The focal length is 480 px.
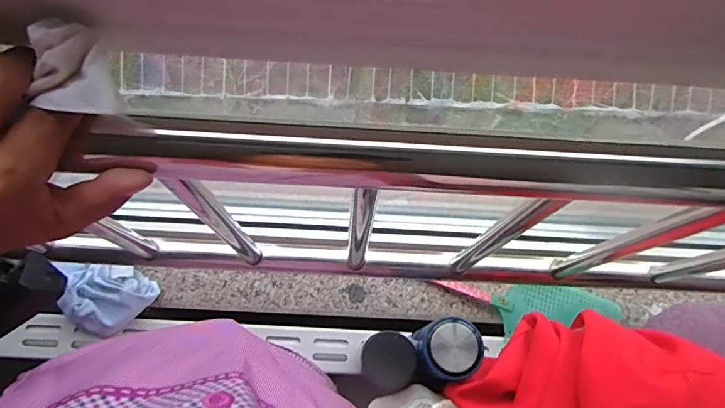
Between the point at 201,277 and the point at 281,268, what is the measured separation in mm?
170

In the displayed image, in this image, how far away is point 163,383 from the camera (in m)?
0.31

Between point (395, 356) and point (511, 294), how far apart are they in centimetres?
28.4

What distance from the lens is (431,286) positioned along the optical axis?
0.73m

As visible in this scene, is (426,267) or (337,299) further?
(337,299)

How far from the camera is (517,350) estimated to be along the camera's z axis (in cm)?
50.2

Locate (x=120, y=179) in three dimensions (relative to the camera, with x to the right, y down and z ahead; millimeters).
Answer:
(-127, -13, 251)

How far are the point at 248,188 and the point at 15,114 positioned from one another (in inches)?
20.77

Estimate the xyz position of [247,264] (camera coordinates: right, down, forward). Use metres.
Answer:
(-0.146, 0.077, 0.610)

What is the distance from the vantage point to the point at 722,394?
410 mm

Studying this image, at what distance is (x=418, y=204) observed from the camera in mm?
744

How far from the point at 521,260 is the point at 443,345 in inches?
7.85

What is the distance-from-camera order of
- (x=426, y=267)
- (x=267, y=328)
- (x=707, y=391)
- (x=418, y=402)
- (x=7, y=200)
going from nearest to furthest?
(x=7, y=200)
(x=707, y=391)
(x=418, y=402)
(x=426, y=267)
(x=267, y=328)

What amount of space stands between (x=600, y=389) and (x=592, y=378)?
11 millimetres

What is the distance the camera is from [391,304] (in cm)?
71.6

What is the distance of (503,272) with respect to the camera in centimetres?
61.6

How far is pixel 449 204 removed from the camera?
75.5 cm

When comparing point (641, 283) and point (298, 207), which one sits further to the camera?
point (298, 207)

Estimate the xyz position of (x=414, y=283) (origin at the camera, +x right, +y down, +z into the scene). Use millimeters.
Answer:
(79, 121, 727)

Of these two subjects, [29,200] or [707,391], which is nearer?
[29,200]

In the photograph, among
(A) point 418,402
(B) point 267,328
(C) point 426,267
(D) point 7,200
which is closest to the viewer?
(D) point 7,200

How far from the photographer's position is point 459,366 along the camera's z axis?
0.47 m

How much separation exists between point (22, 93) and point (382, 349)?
1.308 feet
